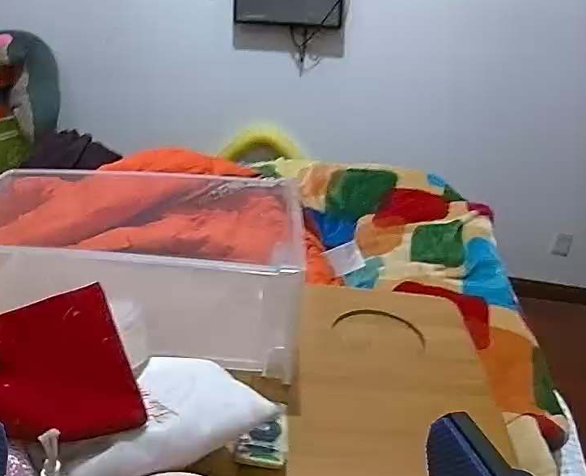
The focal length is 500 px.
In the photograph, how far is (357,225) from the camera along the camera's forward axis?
100.4cm

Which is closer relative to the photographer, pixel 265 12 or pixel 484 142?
pixel 265 12

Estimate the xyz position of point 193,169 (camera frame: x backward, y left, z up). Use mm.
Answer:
(-564, 113, 79)

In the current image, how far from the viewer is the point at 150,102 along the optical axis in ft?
6.26

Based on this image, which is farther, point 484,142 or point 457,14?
point 484,142

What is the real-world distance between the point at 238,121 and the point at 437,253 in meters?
1.28

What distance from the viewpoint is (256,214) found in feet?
1.37

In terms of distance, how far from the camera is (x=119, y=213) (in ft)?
1.36

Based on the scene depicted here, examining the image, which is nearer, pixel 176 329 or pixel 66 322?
pixel 66 322

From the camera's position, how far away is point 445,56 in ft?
5.76

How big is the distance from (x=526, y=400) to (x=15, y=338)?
21.94 inches

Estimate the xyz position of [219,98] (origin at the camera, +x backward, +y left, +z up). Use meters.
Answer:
(-1.892, 0.274, 0.548)

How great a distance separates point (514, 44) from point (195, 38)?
1236 mm

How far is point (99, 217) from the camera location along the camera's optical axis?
41.7 centimetres

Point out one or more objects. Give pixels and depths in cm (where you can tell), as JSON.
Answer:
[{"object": "wooden table", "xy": [386, 388], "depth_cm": 30.2}, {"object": "clear bin", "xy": [135, 275]}, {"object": "red pouch", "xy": [62, 372], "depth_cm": 19.1}]

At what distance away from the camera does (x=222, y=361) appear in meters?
0.29

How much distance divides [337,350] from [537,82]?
1.83 meters

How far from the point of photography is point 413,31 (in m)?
1.73
